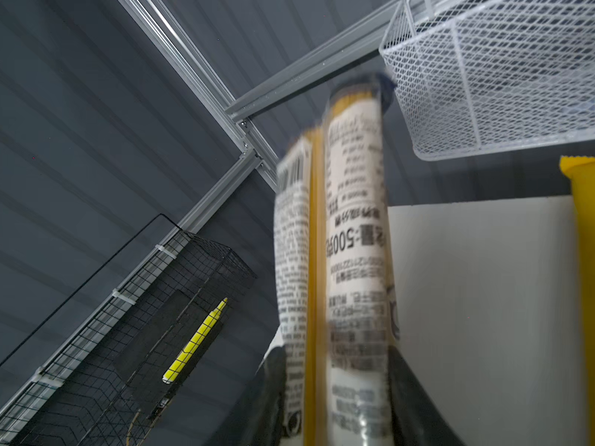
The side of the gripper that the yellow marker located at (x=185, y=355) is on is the left.
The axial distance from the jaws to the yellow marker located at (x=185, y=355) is 178 mm.
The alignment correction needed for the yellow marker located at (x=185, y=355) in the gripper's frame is 211 mm left and 240 mm down.
